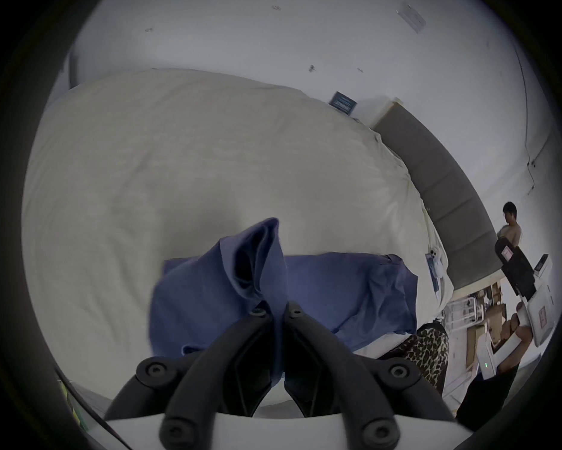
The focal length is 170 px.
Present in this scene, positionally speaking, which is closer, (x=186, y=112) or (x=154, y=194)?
(x=154, y=194)

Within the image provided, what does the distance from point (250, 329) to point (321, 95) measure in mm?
1207

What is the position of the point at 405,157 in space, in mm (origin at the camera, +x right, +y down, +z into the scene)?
(701, -383, 739)

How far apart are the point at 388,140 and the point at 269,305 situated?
3.838 feet

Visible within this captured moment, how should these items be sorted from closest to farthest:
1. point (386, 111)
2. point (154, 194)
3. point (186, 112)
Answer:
1. point (154, 194)
2. point (186, 112)
3. point (386, 111)

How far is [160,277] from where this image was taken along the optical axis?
175 millimetres

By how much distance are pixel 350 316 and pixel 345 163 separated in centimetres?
44.0

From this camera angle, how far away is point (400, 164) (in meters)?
0.715

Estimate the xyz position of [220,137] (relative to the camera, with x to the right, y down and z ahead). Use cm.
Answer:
(-13.4, -19.6, 33.1)

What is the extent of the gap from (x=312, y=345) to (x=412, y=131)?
1.135 m

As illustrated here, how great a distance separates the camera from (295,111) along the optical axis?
567mm

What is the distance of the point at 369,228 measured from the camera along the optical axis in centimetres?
39.3

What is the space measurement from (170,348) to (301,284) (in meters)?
0.200

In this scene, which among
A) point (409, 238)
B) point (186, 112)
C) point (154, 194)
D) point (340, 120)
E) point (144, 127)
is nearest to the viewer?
point (154, 194)

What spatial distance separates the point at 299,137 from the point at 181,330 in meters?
0.517

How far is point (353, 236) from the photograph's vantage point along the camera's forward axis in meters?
0.353

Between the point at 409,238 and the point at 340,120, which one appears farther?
the point at 340,120

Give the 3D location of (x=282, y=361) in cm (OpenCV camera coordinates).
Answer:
(0.1, 8.3, 8.1)

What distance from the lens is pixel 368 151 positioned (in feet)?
2.123

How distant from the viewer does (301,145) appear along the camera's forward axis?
0.439m

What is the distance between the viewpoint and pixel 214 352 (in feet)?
0.172

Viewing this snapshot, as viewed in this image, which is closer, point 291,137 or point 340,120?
point 291,137

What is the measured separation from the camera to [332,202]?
14.73 inches
